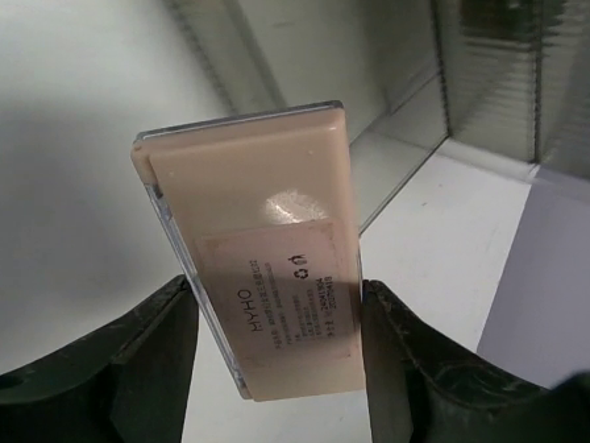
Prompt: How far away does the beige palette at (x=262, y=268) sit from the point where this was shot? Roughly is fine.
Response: 13 cm

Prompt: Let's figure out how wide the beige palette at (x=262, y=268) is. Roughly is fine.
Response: 5 cm

